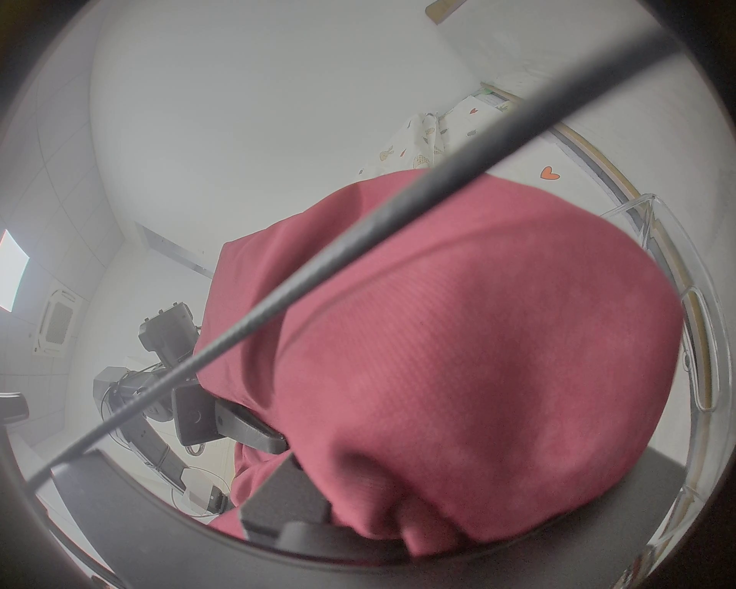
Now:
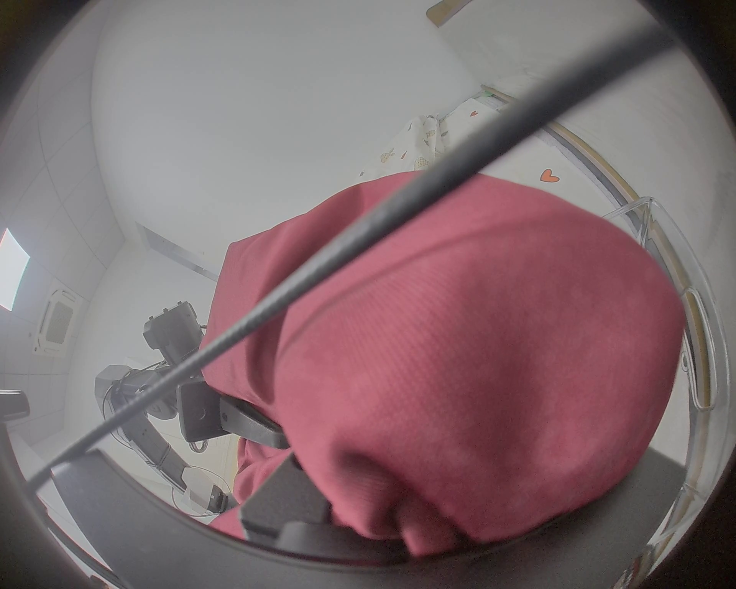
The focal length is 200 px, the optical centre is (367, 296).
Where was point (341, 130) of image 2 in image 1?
[340, 128]
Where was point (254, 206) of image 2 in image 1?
[253, 205]
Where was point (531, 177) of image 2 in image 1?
[532, 175]
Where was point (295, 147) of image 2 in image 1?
[294, 146]
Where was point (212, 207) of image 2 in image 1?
[211, 206]
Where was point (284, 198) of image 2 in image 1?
[283, 197]
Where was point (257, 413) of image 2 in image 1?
[252, 417]
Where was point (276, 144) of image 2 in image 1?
[275, 143]
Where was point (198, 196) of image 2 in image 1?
[197, 195]
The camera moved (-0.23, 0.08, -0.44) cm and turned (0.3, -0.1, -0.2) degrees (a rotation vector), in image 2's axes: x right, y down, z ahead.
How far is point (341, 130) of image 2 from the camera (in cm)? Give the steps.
Match in image 1: (340, 128)
Lens distortion: too large to triangulate
Depth by eye ~ 79.4 cm
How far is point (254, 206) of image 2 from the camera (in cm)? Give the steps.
Match in image 1: (253, 205)
Lens distortion: too large to triangulate
Depth by eye ~ 126.8 cm
